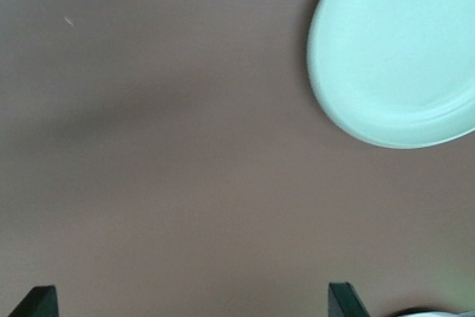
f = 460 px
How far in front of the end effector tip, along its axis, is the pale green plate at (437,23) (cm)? 27.1 cm
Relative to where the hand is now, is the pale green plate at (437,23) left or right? right
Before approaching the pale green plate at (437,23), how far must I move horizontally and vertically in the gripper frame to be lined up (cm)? right by 21.1 cm / up by 12.3 cm
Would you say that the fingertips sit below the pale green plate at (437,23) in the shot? yes
